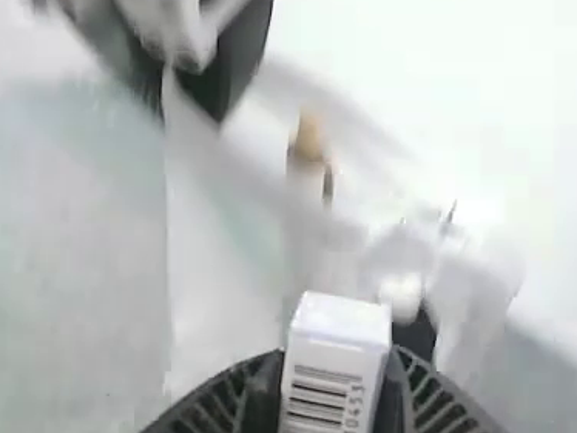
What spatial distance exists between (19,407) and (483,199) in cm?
33.1

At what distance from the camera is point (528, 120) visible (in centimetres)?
48.1

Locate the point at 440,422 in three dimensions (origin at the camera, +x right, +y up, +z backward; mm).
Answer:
(23, -32, -105)

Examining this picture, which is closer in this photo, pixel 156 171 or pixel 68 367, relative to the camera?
pixel 68 367

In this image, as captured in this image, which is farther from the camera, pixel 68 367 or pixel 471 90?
pixel 471 90

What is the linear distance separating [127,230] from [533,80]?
0.970ft

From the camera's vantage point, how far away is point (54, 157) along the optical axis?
52.0 centimetres

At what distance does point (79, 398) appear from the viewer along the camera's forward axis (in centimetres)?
34.4

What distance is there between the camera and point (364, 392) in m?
0.118

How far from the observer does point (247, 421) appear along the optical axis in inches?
4.45

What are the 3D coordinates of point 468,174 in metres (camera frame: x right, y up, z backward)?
(0.135, 0.032, -0.514)

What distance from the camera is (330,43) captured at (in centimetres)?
60.6

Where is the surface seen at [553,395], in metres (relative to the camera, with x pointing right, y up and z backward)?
(0.161, -0.109, -0.408)

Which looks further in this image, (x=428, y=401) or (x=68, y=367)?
(x=68, y=367)

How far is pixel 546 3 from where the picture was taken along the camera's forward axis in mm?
472

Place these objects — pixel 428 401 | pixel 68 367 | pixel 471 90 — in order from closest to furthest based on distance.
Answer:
pixel 428 401
pixel 68 367
pixel 471 90

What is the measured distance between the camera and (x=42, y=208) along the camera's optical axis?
0.465 meters

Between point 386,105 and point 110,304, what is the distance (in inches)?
11.04

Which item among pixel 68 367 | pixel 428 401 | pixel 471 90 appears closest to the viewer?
pixel 428 401

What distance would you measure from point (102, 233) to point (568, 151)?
0.313 meters

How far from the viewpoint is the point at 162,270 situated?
43.6cm

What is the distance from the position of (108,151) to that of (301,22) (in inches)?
8.31

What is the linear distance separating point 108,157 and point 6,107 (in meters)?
0.099
